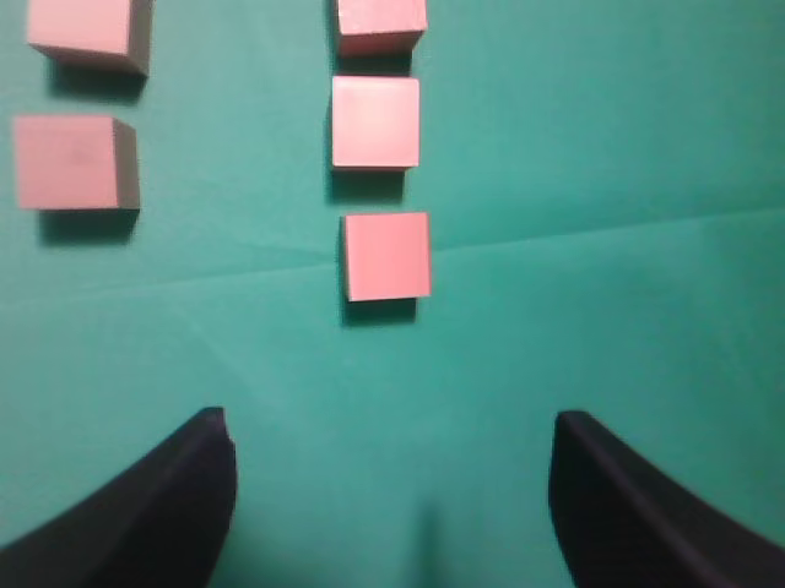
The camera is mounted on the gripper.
Counting items across the picture from one side, which side, right or left, should you count from for the block at (374, 109) to be counted after the pink cube at (77, 164)? Left.
If a robot that mixes up left and right were told to grab the one on the right in this view, which of the pink cube at (77, 164) or the block at (374, 109) would it grab? The pink cube.
